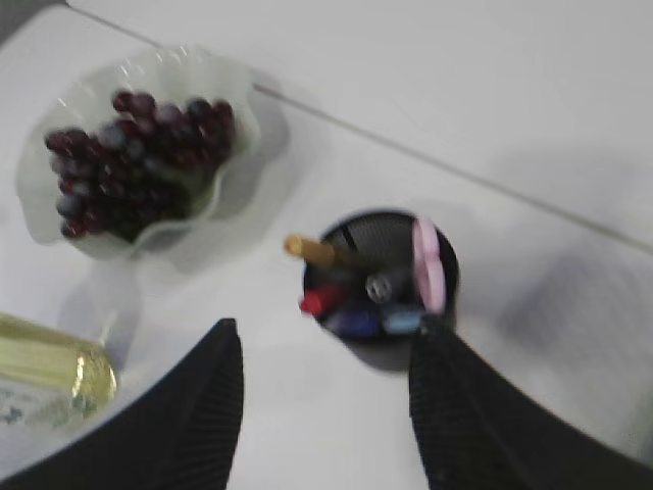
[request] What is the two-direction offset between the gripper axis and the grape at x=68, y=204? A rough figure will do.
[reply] 18 centimeters to the left and 7 centimeters down
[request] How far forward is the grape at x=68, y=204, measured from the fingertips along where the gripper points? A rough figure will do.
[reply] 25 centimeters
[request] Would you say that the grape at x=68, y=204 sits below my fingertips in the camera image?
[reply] no
